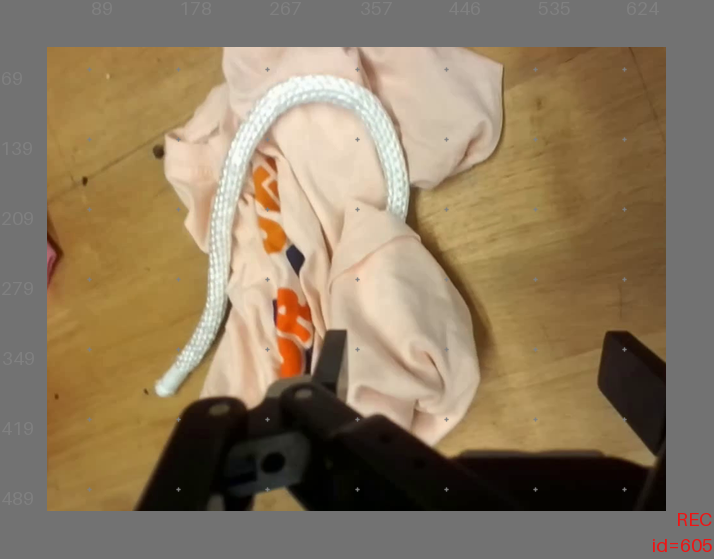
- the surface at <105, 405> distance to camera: 392 millimeters
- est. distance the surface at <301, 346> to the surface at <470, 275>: 108 millimeters
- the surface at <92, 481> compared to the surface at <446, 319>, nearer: the surface at <446, 319>
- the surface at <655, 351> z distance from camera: 250 millimeters
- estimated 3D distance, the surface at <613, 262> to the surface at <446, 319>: 100 millimeters
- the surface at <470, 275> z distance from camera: 279 millimeters
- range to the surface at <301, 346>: 274 millimeters
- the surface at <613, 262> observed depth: 251 millimeters
